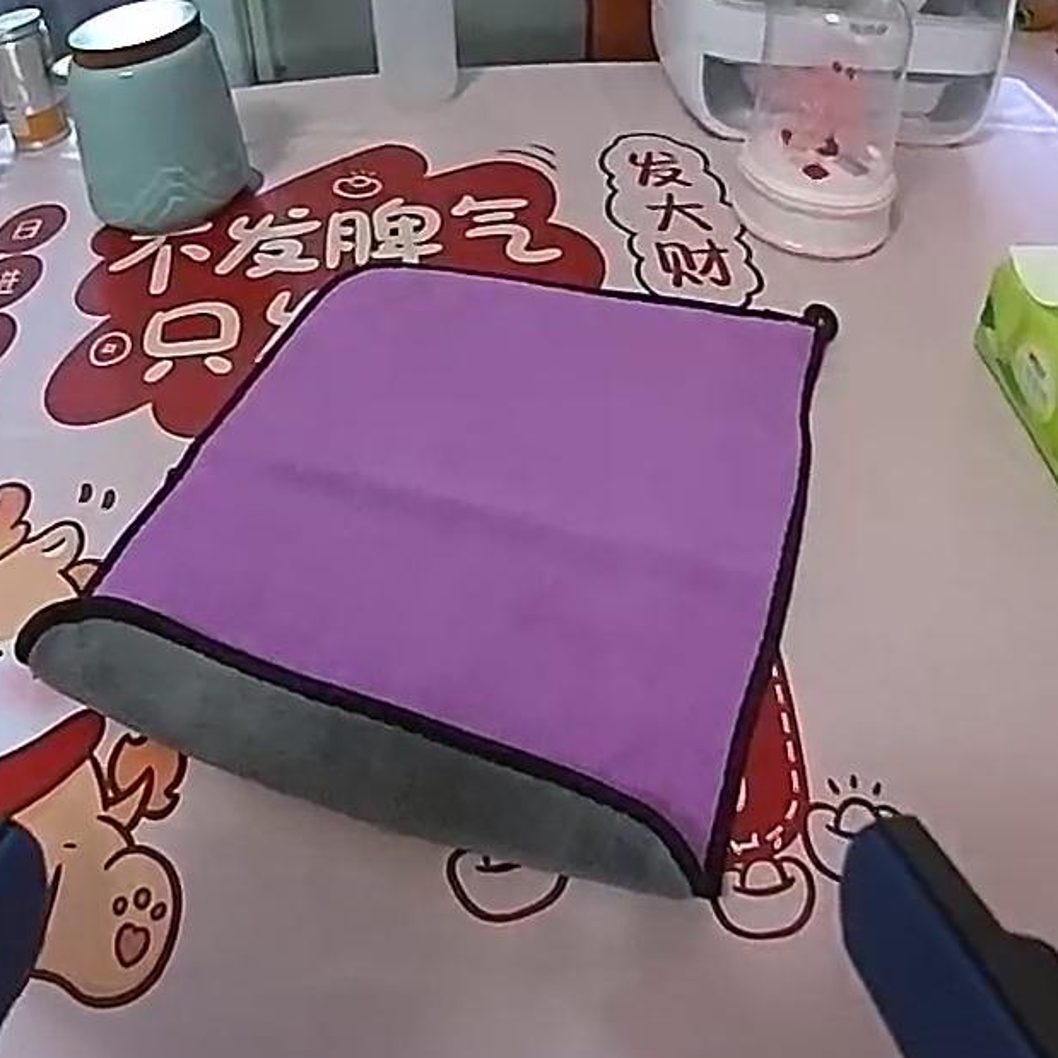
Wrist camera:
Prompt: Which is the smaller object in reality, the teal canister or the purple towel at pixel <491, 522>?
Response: The teal canister.

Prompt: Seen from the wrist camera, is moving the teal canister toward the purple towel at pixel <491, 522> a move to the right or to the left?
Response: Right.

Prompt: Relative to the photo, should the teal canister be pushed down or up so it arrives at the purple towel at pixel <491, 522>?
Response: Down.

